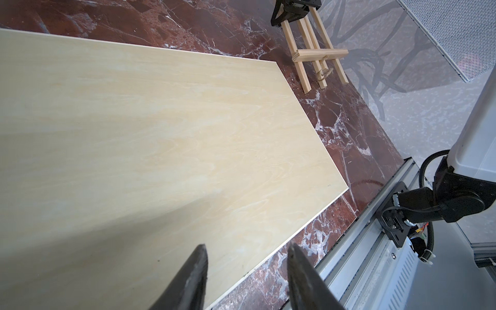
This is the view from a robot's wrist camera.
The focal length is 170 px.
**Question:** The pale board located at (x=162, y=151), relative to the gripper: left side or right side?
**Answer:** left

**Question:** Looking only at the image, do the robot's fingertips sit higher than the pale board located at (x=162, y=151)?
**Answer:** no

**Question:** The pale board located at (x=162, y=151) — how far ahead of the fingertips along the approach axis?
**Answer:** 11.0cm

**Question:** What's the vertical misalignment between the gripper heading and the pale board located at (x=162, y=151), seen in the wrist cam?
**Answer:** 0.4cm up

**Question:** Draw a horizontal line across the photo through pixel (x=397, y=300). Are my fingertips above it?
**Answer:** yes

